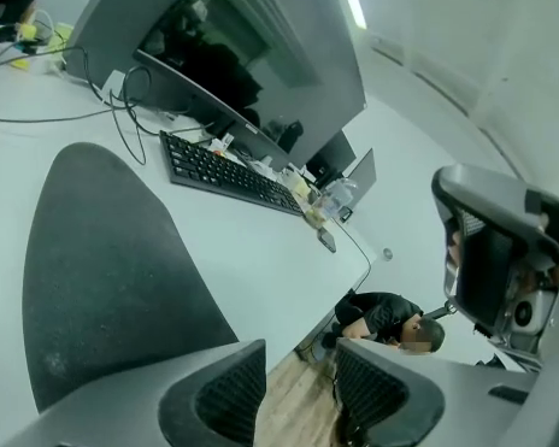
Q: Please tell me the depth of the spot at pixel (353, 356) as seen from the camera. [cm] Just the number.
A: 7.8
Q: How far away from the viewer does the spot at pixel (265, 211) sit? [cm] Just the number.
A: 40.7
Q: Is the spot at pixel (281, 137) located more distant from the camera compared to the spot at pixel (434, 130)? Return a boolean.
A: False
Q: If I'm looking through this camera, how far away is the spot at pixel (422, 139)? [cm] Just the number.
A: 229.5
Q: Less than 200cm between the lens and the spot at pixel (321, 183)? Return a boolean.
A: True
Q: Find the depth of the spot at pixel (396, 358). [cm] Just the number.
A: 5.8
Q: Calculate the distance from the spot at pixel (265, 211) to the spot at pixel (281, 137). [cm] Just the number.
A: 27.0
Q: The spot at pixel (422, 139) from the spot at pixel (434, 130), distance? [cm] Just the number.
A: 28.2
